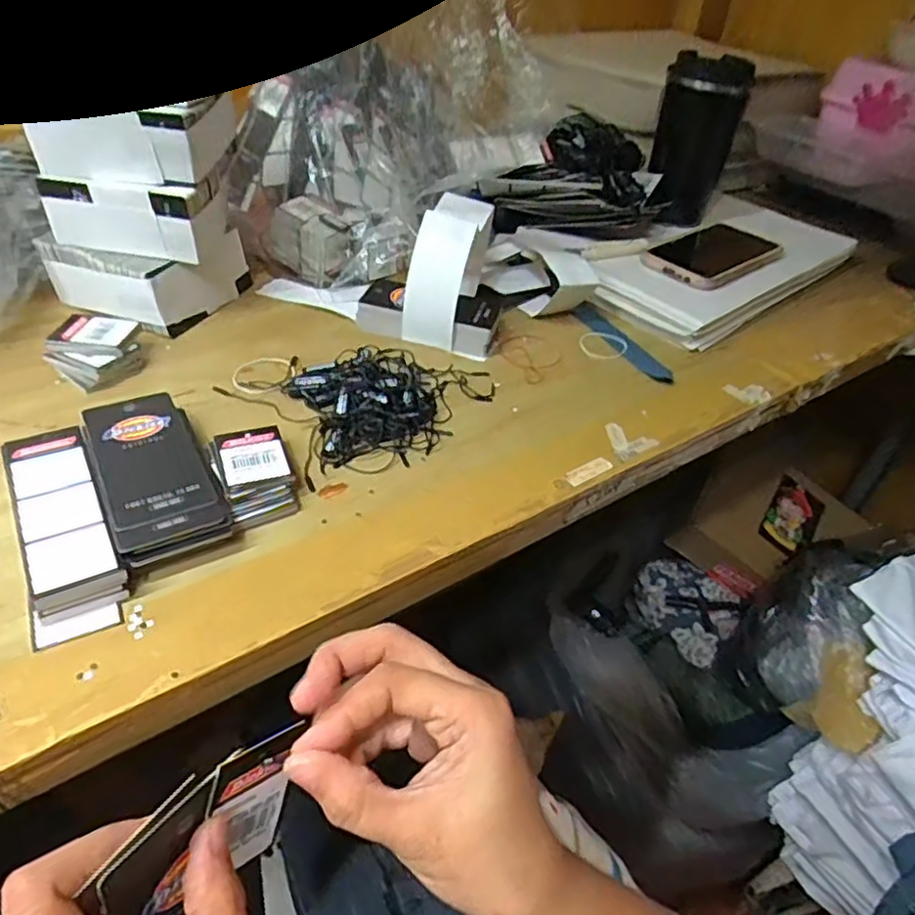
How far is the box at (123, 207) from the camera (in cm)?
50.4
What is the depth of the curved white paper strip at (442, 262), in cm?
52.1
